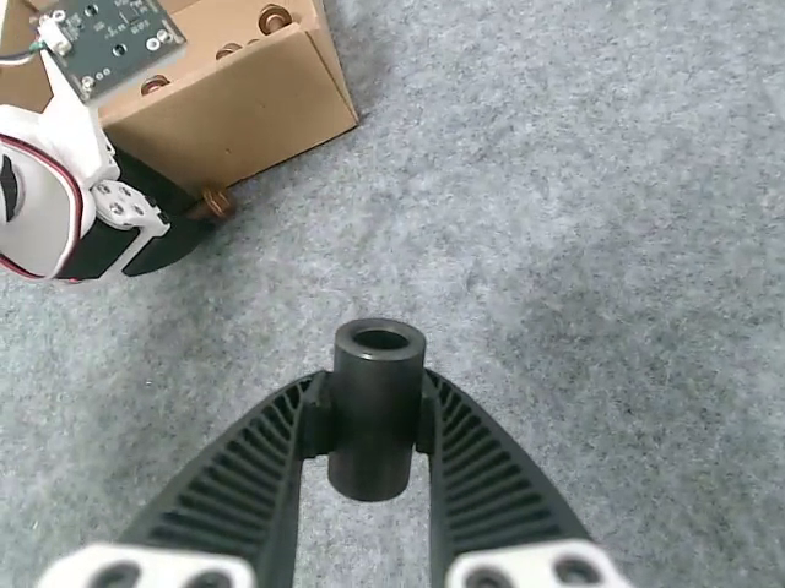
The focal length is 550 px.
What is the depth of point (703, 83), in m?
0.25
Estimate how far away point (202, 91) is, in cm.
25.6
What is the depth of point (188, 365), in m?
0.27
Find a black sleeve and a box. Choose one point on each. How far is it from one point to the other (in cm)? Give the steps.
Black sleeve: pixel (379, 434), depth: about 11.9 cm
Box: pixel (232, 103), depth: about 26.6 cm
Gap across the image: about 14.4 cm
Depth gap = 26.6 - 11.9 = 14.7 cm
Total distance = sqrt(gap across the image^2 + depth gap^2) = sqrt(14.4^2 + 14.7^2) = 20.6 cm
